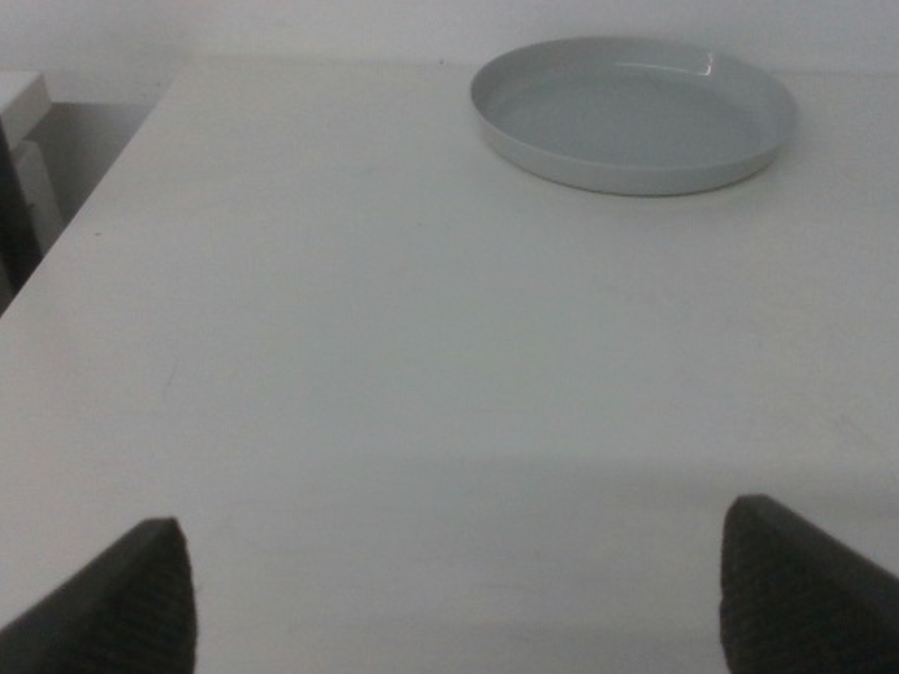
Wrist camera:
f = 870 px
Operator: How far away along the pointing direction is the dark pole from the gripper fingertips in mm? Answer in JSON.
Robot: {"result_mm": 295}
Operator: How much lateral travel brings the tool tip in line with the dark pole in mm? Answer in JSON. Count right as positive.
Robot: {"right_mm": -194}
